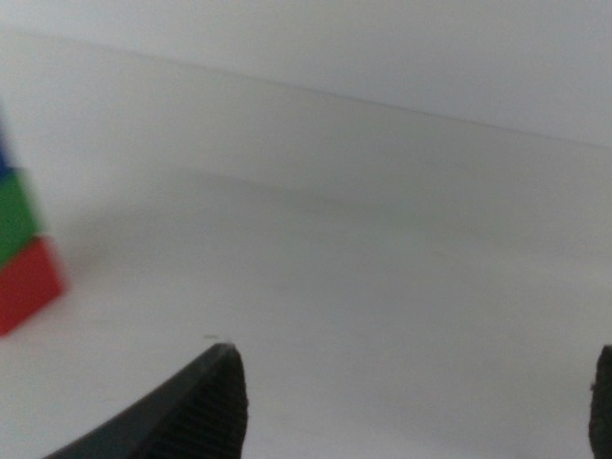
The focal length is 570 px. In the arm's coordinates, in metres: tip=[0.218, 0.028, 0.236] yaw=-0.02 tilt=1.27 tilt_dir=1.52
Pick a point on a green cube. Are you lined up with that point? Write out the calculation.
Green cube: pixel (10, 225)
Where the gripper would land if lowered straight down: below the image
Gap right in the image: about -0.220 m
Gap up in the image: about 0.197 m
Image right, in the arm's axes = (cos(yaw), sin(yaw)) = (cos(-0.02), sin(-0.02)) = (1.000, -0.020)
Image up, in the arm's axes = (-sin(yaw), cos(yaw)) = (0.020, 1.000)
Move = gap right * image right + gap up * image up = -0.220 * (1.000, -0.020) + 0.197 * (0.020, 1.000) = (-0.216, 0.201) m
Target = tip + move = (0.218, 0.028) + (-0.216, 0.201) = (0.002, 0.229) m
Length of the move = sqrt((-0.216)^2 + 0.201^2) = 0.295 m
Lined up (within 0.02 m)? 0.295 >= 0.02, so no
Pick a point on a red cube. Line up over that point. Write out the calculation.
Red cube: pixel (24, 286)
Where the gripper would land if lowered straight down: below the image
Gap right in the image: about -0.222 m
Gap up in the image: about 0.192 m
Image right, in the arm's axes = (cos(yaw), sin(yaw)) = (cos(-0.02), sin(-0.02)) = (1.000, -0.020)
Image up, in the arm's axes = (-sin(yaw), cos(yaw)) = (0.020, 1.000)
Move = gap right * image right + gap up * image up = -0.222 * (1.000, -0.020) + 0.192 * (0.020, 1.000) = (-0.218, 0.196) m
Target = tip + move = (0.218, 0.028) + (-0.218, 0.196) = (0.000, 0.224) m
Length of the move = sqrt((-0.218)^2 + 0.196^2) = 0.293 m
Lined up to begin with (within 0.02 m)? 0.293 >= 0.02, so no
